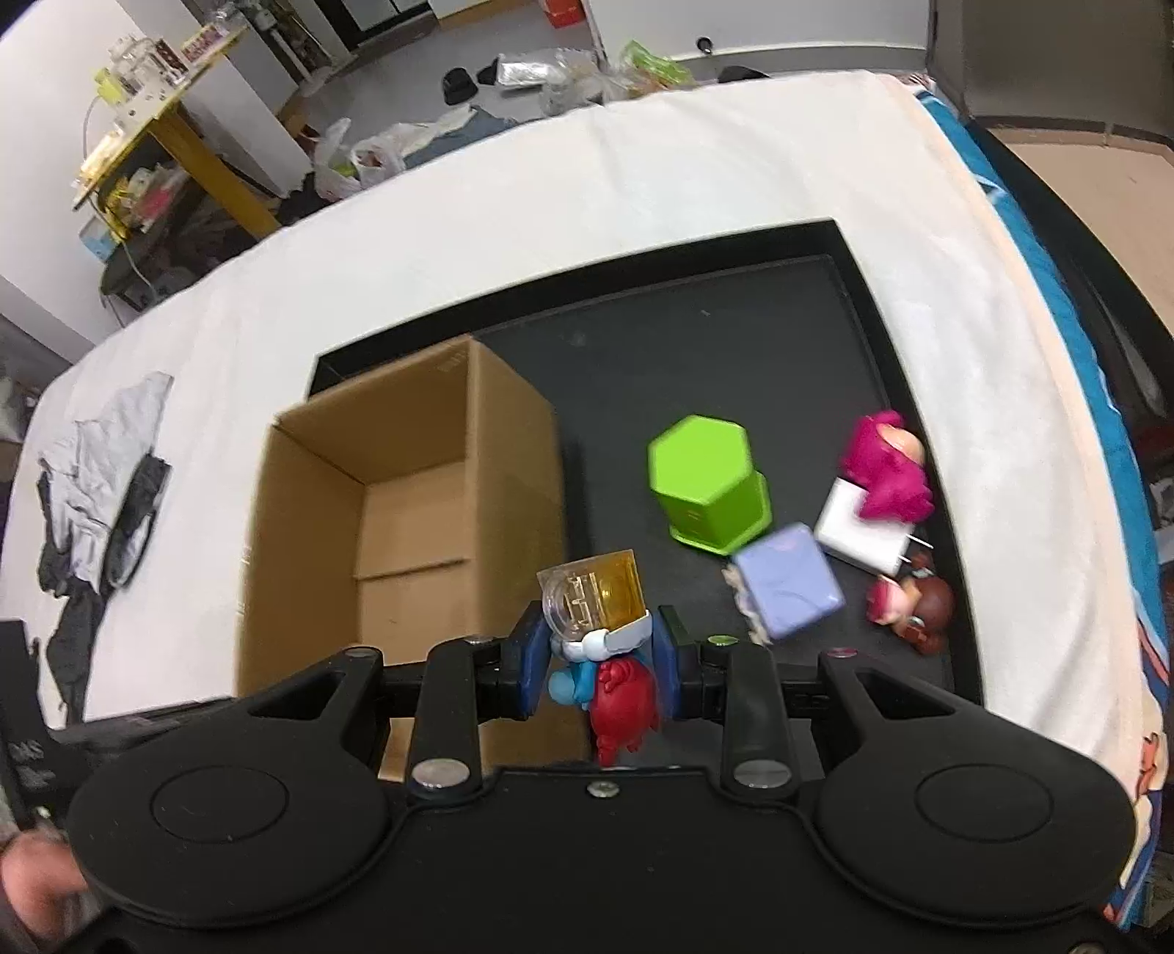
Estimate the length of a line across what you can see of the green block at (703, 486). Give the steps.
True size ≈ 4.8 cm
Opposite edges: (660, 502), (754, 468)
Size in pixels = sqrt((754 - 660)^2 + (502 - 468)^2) = 100 px
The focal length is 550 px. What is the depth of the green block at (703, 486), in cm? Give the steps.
Distance from the camera = focal length * true size / size in pixels = 550 * 4.8 / 100 = 26.4 cm
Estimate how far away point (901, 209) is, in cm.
33.6
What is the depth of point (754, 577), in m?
0.241
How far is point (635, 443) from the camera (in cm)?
33.2
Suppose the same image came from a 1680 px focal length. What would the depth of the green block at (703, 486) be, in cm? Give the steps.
Distance from the camera = focal length * true size / size in pixels = 1680 * 4.8 / 100 = 80.6 cm
